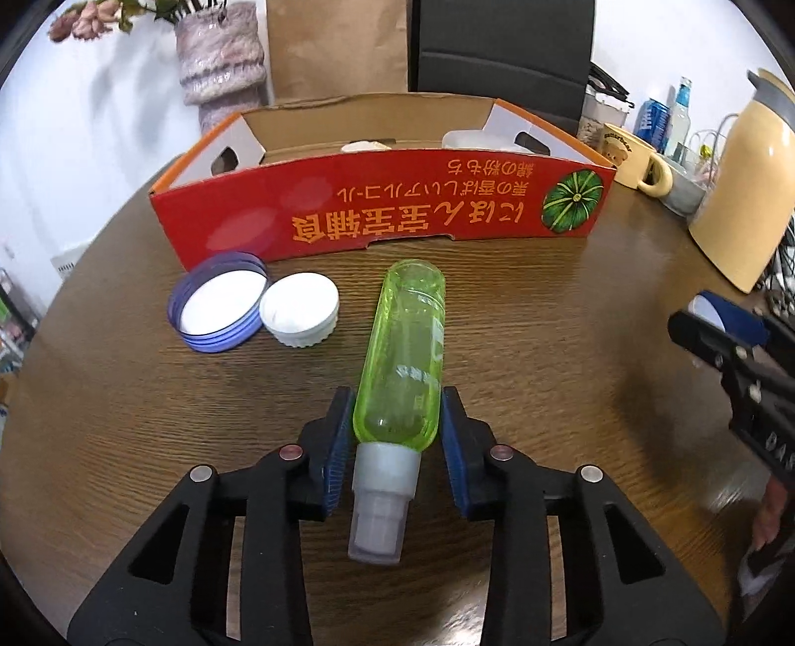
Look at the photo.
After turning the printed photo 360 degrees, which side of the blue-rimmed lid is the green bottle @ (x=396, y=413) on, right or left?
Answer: right
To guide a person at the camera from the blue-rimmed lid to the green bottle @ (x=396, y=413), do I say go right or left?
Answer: right
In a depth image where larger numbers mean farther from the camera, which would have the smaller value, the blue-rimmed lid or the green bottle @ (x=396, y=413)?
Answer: the green bottle
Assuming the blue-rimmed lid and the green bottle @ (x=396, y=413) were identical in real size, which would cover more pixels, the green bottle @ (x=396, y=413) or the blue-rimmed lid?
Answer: the green bottle
